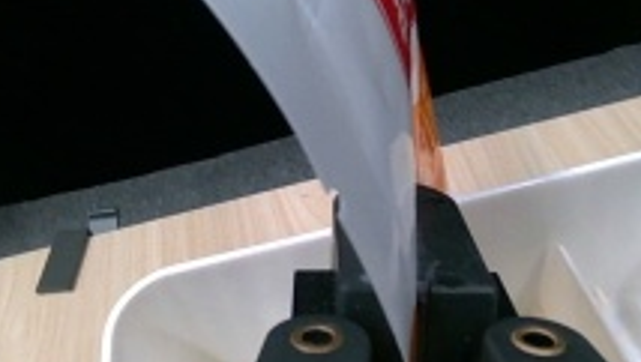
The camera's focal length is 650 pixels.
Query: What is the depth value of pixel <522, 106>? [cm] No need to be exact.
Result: 108 cm.
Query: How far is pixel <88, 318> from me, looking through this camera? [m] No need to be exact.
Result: 0.35 m.
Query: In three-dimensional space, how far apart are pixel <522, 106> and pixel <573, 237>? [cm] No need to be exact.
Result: 86 cm.
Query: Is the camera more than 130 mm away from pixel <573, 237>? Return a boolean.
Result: True
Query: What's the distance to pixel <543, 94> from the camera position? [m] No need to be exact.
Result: 1.09 m.
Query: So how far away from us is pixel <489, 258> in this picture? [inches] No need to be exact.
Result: 10 in.
